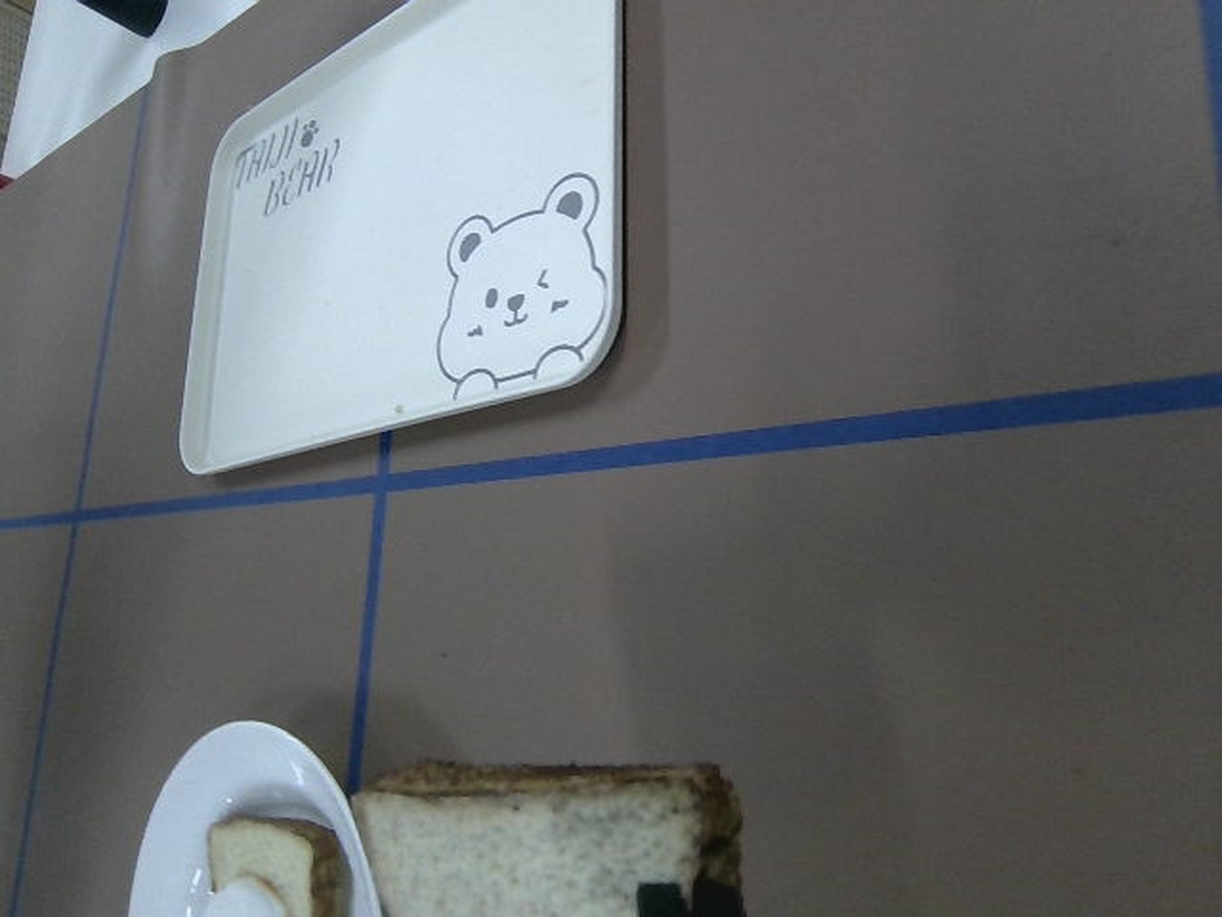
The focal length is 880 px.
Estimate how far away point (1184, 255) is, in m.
0.269
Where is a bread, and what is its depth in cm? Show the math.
Location: (510, 841)
Opposite edges: (363, 839), (737, 839)
Size in pixels = 737 - 363 = 374 px
Physical size ≈ 6.8 cm
Distance = focal length * physical size / size in pixels = 880 * 6.8 / 374 = 16.0 cm
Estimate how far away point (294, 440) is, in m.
0.549
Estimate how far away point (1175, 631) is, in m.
0.253
